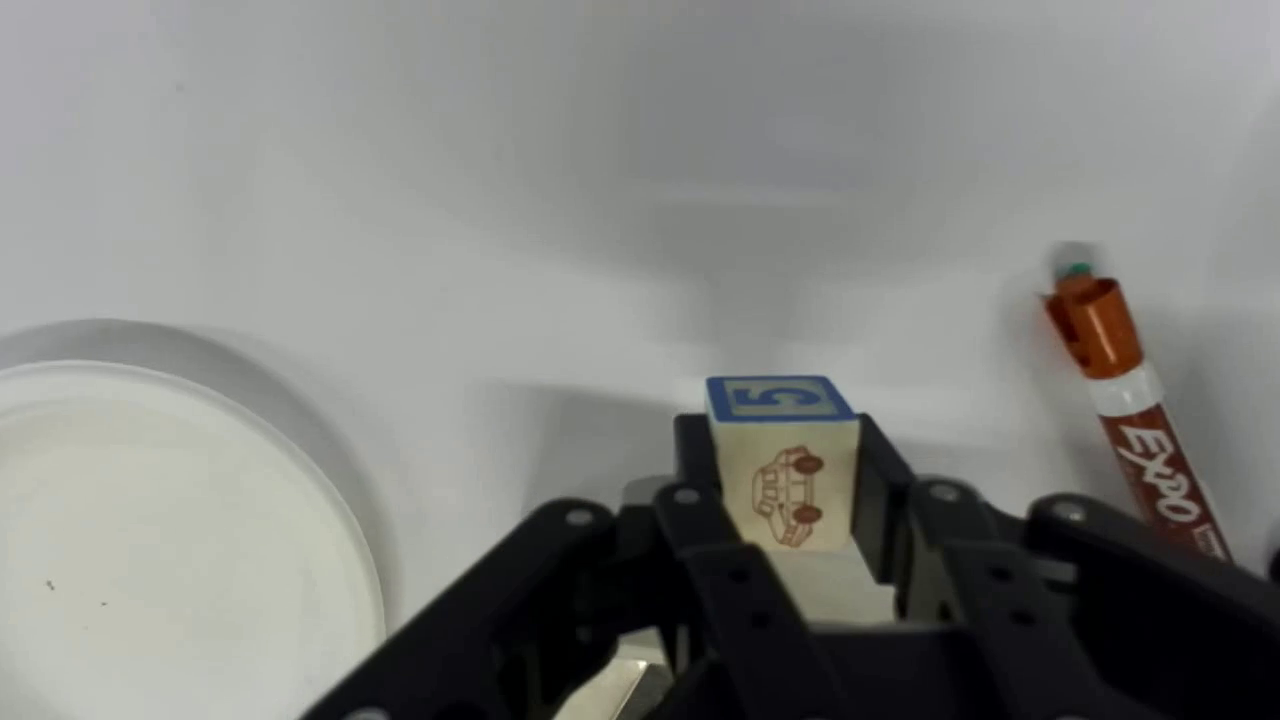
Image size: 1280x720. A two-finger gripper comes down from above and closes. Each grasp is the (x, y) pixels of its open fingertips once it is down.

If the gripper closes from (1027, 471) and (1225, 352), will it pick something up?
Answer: Yes

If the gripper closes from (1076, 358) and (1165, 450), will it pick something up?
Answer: No

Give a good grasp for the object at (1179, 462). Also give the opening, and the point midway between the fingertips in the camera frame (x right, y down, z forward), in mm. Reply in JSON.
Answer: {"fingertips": [[1055, 437], [1189, 372]], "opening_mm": 39, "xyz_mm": [132, 11, 204]}

